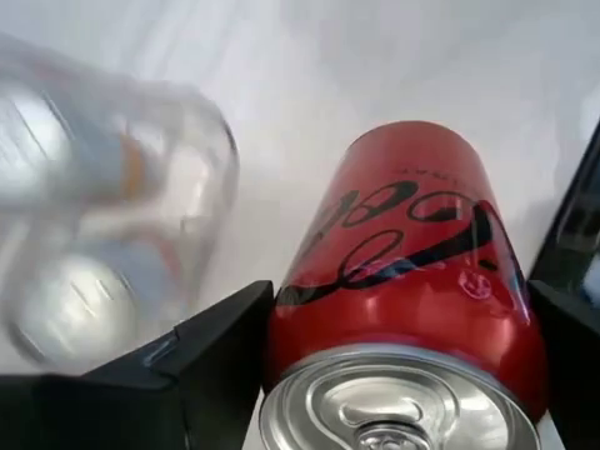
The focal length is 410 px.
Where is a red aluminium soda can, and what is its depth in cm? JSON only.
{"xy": [408, 350], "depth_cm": 7.0}
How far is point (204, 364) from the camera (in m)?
0.068
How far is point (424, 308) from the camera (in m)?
0.074
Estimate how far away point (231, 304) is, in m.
0.087
